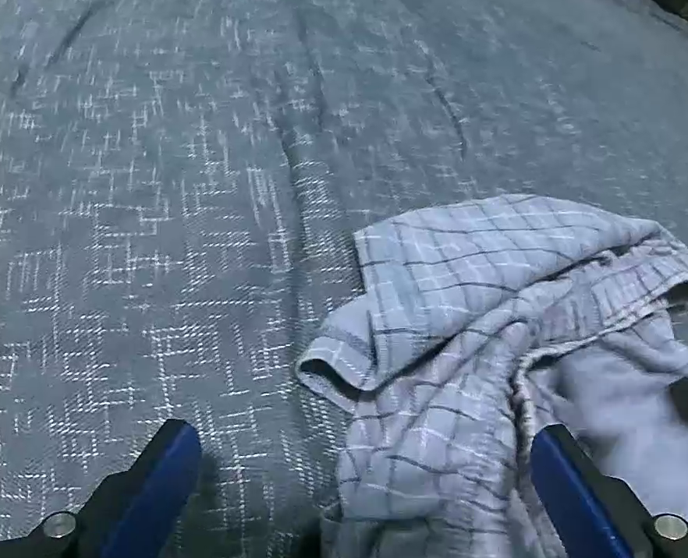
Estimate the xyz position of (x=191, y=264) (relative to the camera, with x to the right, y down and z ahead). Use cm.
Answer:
(-5.5, -0.5, 16.9)

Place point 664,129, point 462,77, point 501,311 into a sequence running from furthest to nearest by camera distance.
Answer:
point 664,129, point 462,77, point 501,311

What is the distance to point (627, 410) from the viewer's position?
16.0 centimetres

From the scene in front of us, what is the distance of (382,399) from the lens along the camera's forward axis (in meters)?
0.154

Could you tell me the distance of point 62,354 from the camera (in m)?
0.138

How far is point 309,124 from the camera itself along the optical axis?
0.754 ft

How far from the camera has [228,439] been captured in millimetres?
140

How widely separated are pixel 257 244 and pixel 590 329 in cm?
13.7

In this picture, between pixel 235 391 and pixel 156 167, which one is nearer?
pixel 235 391

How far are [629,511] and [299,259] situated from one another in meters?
0.141

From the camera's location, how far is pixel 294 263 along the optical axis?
181mm

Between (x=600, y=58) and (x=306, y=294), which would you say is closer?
(x=306, y=294)

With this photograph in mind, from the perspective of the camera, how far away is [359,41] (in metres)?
0.299

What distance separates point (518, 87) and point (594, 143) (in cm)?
7.0

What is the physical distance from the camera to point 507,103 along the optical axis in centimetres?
30.6

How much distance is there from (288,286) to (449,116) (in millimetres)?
160

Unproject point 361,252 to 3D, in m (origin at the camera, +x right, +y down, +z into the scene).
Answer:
(0.007, -0.010, 0.183)

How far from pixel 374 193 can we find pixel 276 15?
0.569ft

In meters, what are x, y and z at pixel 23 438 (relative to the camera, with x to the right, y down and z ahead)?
(-0.100, 0.048, 0.120)

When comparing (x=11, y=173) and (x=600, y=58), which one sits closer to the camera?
(x=11, y=173)

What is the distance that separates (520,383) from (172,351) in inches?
4.68

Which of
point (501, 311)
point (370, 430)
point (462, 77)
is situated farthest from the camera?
point (462, 77)

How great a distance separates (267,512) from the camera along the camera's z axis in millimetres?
131
